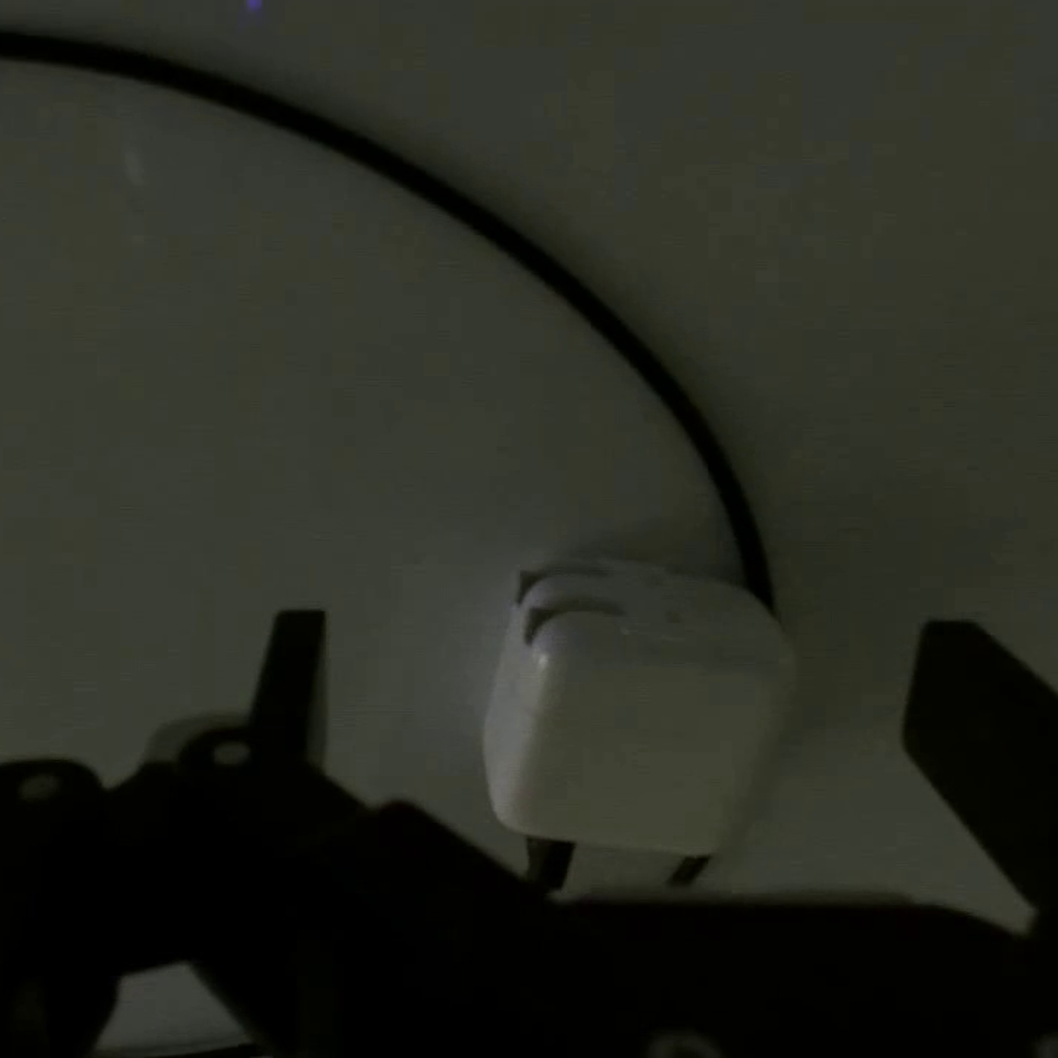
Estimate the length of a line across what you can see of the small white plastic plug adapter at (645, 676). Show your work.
Actual size: about 5.4 cm
Edge pixels: (603, 849), (673, 567)
Size in the image = sqrt((673 - 603)^2 + (849 - 567)^2) = 291 px
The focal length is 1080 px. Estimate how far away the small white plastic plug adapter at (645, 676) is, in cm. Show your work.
Distance = focal length * actual size / size in the image = 1080 * 5.4 / 291 = 20.0 cm
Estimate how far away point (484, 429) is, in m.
0.189
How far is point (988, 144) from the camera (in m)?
0.172
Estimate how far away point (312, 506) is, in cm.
19.4
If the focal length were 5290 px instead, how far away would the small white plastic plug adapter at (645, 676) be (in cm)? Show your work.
Distance = focal length * actual size / size in the image = 5290 * 5.4 / 291 = 98.2 cm
